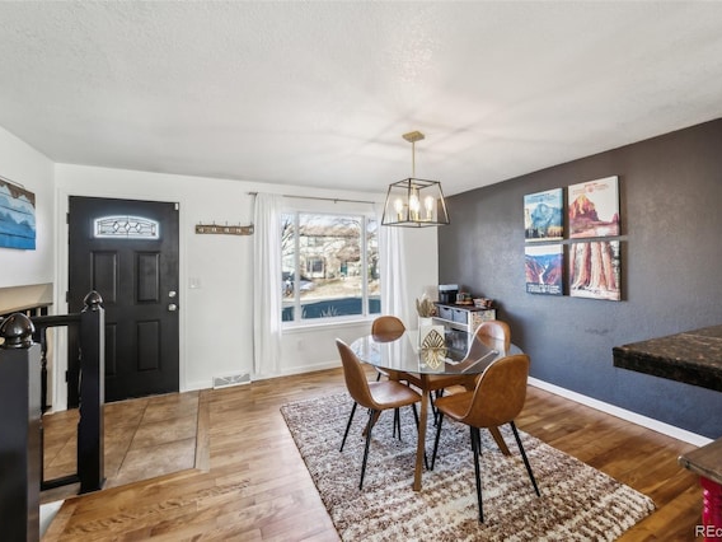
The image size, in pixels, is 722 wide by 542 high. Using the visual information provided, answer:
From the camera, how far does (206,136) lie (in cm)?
273

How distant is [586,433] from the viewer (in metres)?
2.71

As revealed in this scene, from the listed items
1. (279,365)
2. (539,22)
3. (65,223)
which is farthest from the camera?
(279,365)

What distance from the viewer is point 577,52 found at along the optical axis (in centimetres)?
163

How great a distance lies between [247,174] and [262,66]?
2200mm

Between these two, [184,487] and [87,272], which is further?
[87,272]

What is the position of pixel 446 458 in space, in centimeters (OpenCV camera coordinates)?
(61, 133, 240)

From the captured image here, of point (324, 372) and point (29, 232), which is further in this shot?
point (324, 372)

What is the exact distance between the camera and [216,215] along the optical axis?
399 centimetres

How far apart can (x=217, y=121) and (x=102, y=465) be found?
7.84ft

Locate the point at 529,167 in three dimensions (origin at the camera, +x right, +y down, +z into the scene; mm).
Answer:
(1788, -1099, 3547)

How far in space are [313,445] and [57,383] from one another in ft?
8.75

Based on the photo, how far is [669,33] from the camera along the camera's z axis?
150cm

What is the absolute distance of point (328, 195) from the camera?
4.54 meters

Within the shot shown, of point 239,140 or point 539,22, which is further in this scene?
point 239,140

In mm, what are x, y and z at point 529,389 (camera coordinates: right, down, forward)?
(1870, 1315, 3712)

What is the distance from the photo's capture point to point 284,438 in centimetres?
276

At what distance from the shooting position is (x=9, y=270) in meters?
2.62

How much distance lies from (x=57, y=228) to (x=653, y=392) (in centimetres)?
555

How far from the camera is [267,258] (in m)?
4.11

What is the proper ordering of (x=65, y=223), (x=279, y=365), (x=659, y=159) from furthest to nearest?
1. (x=279, y=365)
2. (x=65, y=223)
3. (x=659, y=159)

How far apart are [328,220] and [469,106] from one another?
9.05 feet

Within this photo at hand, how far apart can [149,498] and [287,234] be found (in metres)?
2.99
